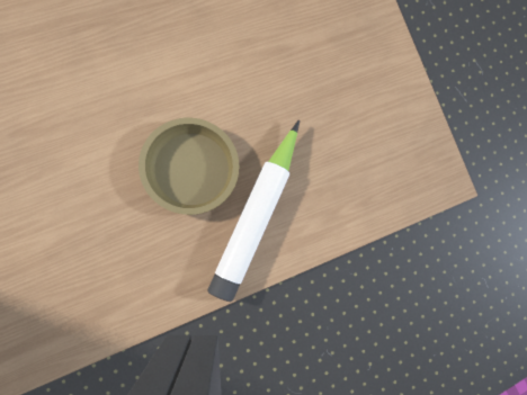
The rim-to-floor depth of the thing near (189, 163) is 0.5 inches.
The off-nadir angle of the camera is 7°.
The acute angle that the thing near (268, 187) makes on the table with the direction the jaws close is 67°.
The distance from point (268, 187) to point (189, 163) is 2.3 inches.
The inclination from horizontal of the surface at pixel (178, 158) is 0°.
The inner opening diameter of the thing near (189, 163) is 2.2 inches.
